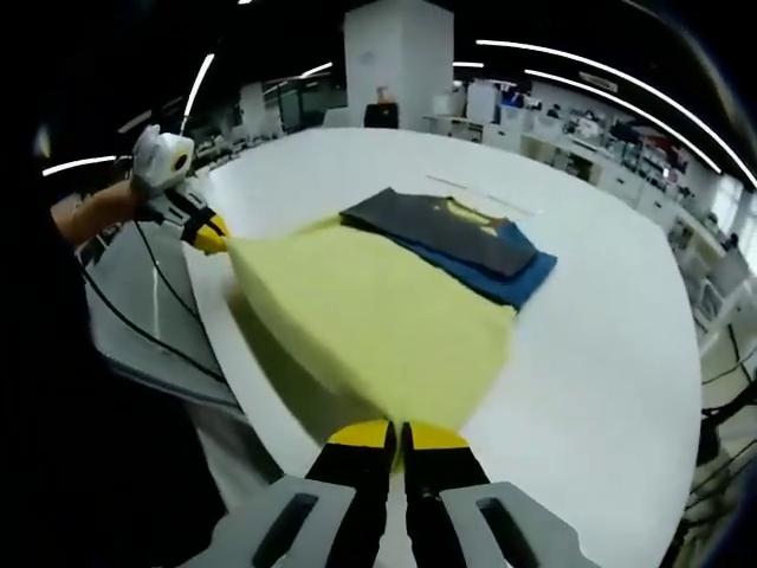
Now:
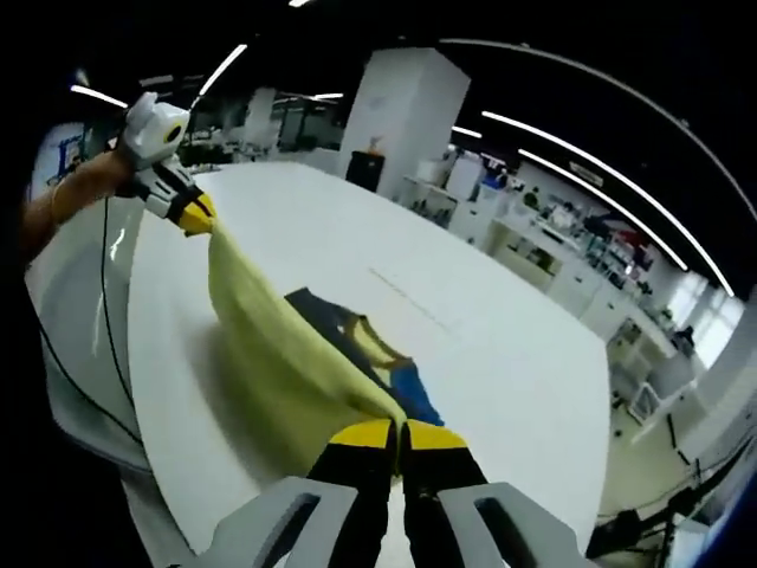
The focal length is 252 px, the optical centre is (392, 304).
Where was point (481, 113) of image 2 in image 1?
[476, 42]
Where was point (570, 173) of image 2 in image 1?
[584, 84]
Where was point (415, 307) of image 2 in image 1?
[481, 197]
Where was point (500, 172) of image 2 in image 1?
[514, 93]
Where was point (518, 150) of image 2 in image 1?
[525, 71]
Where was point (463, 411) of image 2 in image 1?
[559, 271]
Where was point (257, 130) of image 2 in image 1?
[258, 123]
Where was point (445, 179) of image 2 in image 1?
[463, 107]
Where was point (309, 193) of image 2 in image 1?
[338, 144]
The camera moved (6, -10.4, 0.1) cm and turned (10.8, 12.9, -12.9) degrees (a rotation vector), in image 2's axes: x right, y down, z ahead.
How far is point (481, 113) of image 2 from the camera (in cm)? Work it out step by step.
In image 1: (476, 42)
Lens distortion: too large to triangulate
Depth by eye ≈ 378.7 cm
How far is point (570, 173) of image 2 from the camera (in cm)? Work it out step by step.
In image 1: (584, 84)
Lens distortion: too large to triangulate
Depth by eye ≈ 421.6 cm
